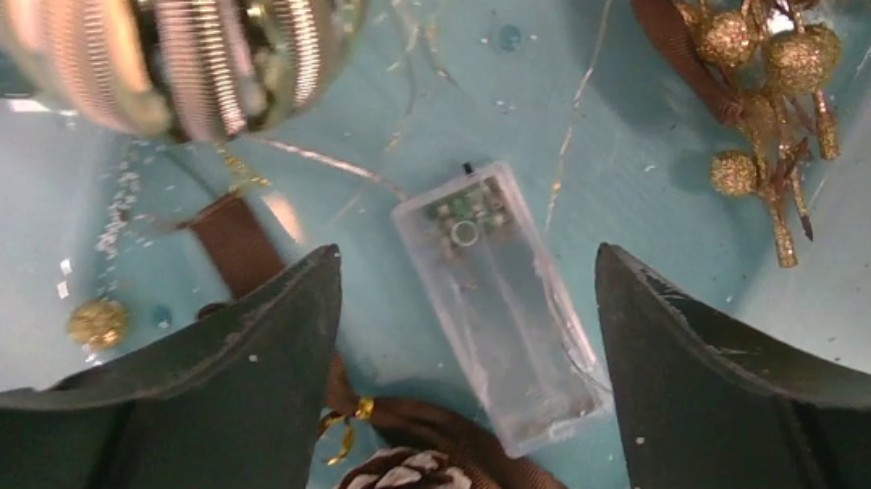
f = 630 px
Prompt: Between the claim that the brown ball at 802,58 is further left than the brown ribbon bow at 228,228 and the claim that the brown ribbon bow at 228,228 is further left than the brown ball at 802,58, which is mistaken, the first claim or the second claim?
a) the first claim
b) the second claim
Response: a

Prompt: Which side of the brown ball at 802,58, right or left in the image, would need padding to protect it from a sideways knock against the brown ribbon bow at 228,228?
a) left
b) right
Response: a

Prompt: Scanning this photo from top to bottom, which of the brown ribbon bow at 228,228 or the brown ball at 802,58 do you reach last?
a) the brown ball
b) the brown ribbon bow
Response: b

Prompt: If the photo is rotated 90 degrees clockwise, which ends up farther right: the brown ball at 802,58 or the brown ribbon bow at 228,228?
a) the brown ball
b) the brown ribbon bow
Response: a

